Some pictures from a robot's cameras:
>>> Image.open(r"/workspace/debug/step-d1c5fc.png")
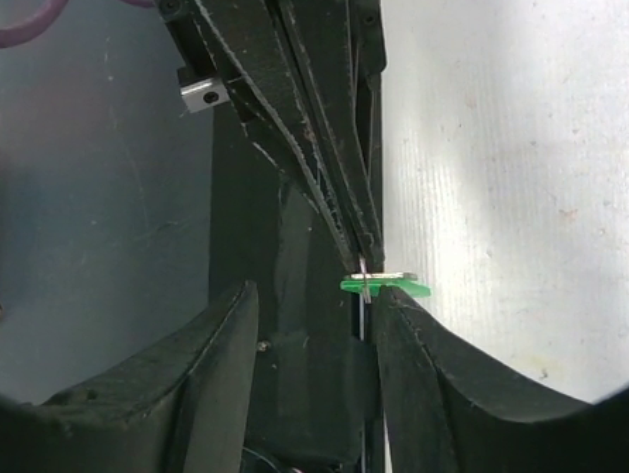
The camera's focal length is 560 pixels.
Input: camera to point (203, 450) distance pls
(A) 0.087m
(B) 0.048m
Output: A
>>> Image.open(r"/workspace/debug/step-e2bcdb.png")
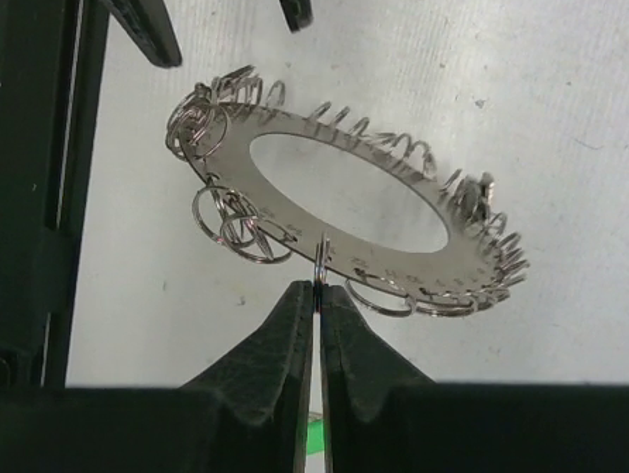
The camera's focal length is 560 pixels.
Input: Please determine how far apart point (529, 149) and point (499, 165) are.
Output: 0.020m
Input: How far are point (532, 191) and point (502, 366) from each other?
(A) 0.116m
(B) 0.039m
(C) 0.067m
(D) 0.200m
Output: A
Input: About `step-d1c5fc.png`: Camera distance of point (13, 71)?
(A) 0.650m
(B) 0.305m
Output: A
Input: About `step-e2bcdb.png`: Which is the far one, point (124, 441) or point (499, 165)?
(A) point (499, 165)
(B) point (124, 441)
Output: A
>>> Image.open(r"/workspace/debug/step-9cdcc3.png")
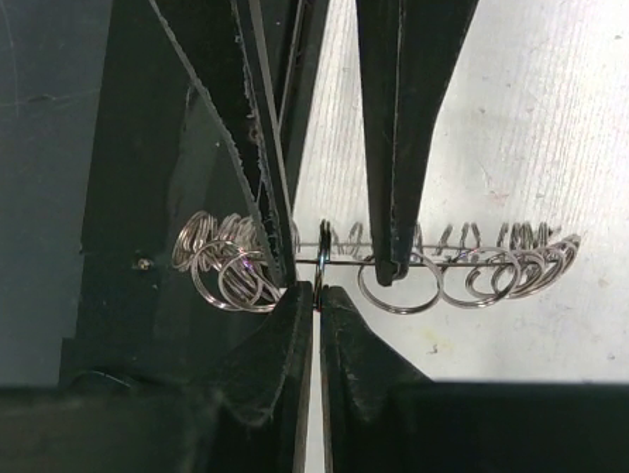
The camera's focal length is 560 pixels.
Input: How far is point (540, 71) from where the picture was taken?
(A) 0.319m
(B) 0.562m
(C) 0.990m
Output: A
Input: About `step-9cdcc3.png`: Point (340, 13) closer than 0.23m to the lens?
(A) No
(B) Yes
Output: A
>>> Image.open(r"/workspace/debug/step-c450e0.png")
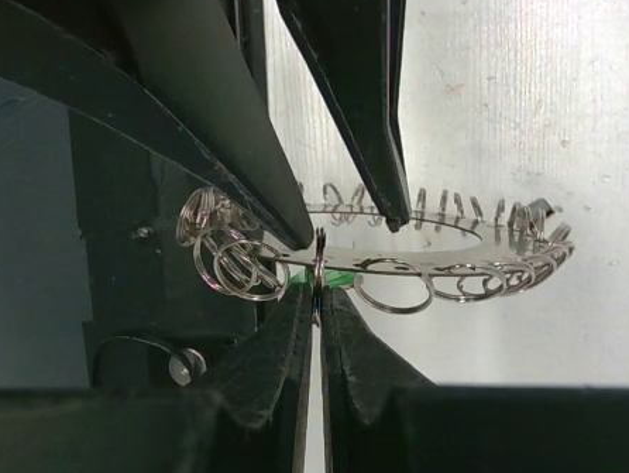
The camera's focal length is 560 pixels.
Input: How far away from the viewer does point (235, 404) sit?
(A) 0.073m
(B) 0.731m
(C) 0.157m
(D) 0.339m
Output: A
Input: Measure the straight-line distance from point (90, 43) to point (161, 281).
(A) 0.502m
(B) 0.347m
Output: B
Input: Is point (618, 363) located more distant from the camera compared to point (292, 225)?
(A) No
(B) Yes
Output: B
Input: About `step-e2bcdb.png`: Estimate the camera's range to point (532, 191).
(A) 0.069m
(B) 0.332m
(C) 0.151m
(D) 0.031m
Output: B
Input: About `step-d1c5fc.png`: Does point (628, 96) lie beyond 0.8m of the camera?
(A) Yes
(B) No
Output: B
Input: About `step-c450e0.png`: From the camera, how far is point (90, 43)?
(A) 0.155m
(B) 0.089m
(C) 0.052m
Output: B
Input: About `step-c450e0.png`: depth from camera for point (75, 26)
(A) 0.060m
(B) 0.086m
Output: B
